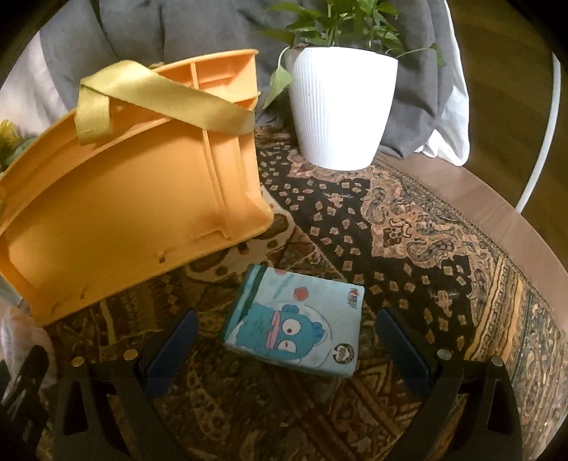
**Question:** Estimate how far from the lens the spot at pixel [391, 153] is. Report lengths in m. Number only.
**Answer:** 0.301

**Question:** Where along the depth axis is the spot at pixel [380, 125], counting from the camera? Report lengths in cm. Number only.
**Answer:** 22.5

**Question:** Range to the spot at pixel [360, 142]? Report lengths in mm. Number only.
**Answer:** 233

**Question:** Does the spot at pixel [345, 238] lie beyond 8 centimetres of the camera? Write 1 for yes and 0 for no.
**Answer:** 1

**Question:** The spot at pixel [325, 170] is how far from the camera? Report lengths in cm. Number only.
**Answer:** 26.2

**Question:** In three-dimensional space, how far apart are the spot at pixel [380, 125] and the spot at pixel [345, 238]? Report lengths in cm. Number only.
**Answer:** 16.2

